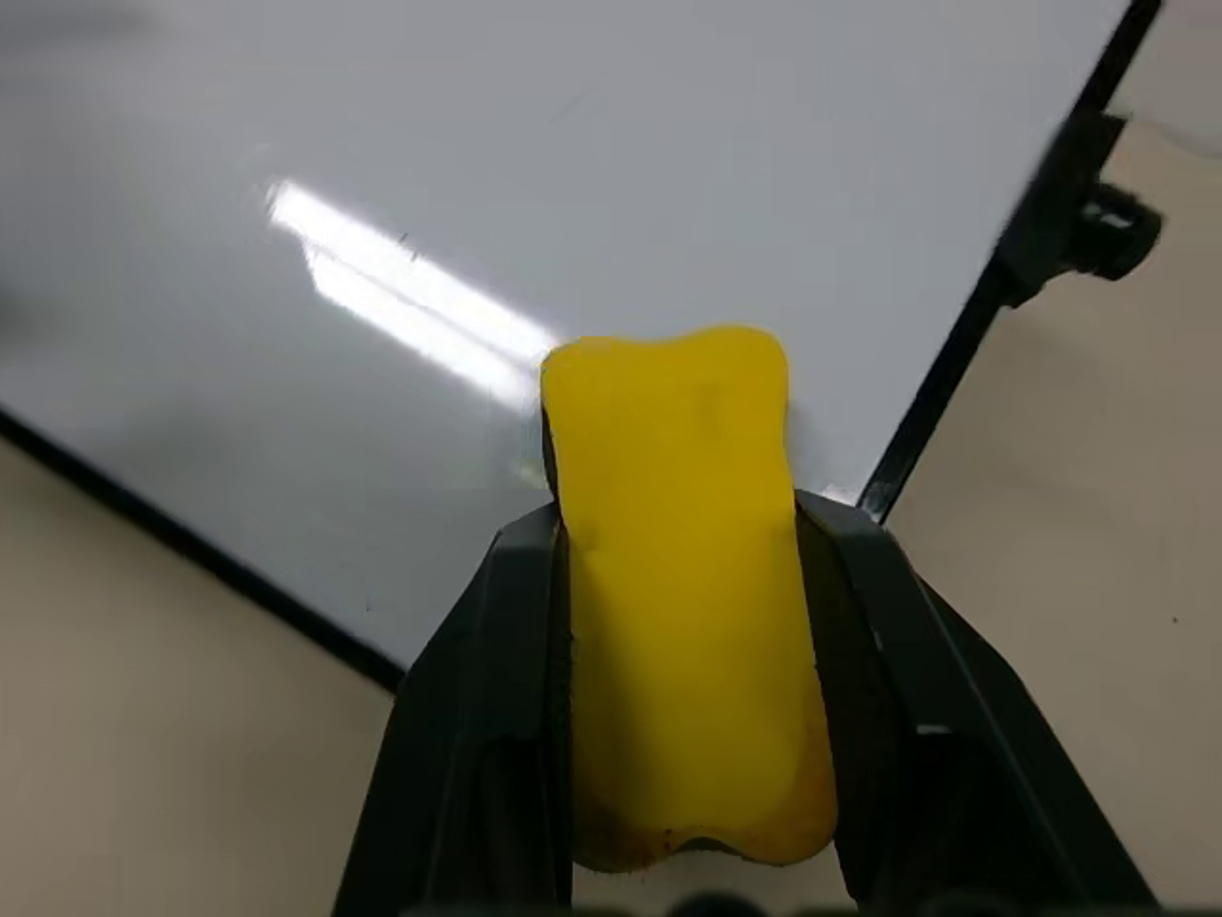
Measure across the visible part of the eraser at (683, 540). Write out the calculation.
Actual size ≈ 6.1 cm
Edge pixels: (668, 341), (708, 842)
Apparent size = √((708 − 668)² + (842 − 341)²) = 503 px
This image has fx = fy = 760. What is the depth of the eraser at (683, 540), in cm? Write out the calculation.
Depth = focal length × actual size ÷ apparent size = 760 × 6.1 ÷ 503 = 9.2 cm
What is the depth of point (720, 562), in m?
0.090
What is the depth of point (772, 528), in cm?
9.2
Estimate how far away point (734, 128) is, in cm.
12.6
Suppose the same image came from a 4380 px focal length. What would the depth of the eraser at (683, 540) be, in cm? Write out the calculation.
Depth = focal length × actual size ÷ apparent size = 4380 × 6.1 ÷ 503 = 53.1 cm
